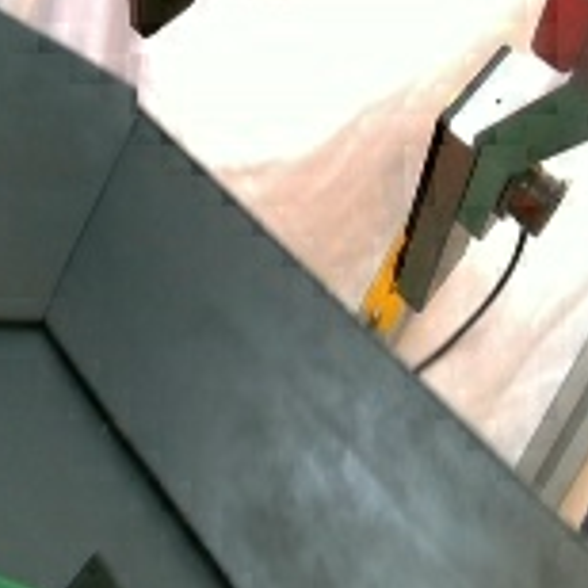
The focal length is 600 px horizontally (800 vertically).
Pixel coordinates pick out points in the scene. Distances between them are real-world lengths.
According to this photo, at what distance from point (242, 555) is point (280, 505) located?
0.129ft

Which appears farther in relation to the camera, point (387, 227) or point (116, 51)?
point (116, 51)

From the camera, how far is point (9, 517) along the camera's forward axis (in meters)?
0.346

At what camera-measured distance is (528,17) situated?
0.585m

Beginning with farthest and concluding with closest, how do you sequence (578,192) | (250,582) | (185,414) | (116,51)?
(116,51), (578,192), (185,414), (250,582)

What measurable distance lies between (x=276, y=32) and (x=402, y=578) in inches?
18.32

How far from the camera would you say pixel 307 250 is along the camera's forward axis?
64.6 cm

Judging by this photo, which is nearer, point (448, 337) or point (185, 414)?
point (185, 414)

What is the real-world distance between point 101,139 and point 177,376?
217 millimetres

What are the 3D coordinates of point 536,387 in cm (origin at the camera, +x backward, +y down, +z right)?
(-56.3, 6.2, 21.7)

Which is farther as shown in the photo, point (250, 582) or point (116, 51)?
point (116, 51)

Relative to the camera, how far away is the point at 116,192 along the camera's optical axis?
582mm

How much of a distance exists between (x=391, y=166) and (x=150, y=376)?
0.298m

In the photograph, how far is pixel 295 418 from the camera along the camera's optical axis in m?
0.486

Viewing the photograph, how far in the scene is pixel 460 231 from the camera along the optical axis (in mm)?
120

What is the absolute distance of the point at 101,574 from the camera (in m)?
0.311

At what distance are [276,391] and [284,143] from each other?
0.817ft

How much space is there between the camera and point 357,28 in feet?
2.134

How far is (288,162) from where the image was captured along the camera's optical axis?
0.657 metres

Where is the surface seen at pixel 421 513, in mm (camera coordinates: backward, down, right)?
(-458, 121, 93)

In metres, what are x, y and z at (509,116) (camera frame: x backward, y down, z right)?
(-0.105, -0.023, 0.037)

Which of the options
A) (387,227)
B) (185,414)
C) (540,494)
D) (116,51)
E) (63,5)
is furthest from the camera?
(63,5)

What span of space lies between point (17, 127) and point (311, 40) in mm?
332
